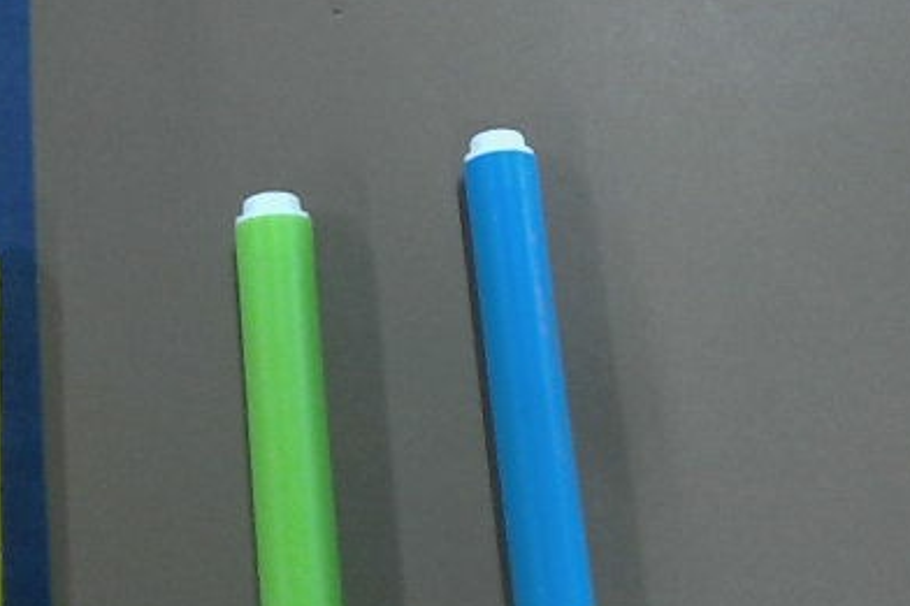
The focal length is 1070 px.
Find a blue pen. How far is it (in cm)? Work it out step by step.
Position in the image: (542, 514)
Edges: (493, 426), (567, 417)
Size in the image = sqrt((567 - 493)^2 + (426 - 417)^2) = 75 px
Actual size: about 1.5 cm
Depth = focal length * actual size / size in the image = 1070 * 1.5 / 75 = 21.4 cm
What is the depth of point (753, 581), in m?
0.217
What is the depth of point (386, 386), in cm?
22.4
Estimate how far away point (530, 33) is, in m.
0.246
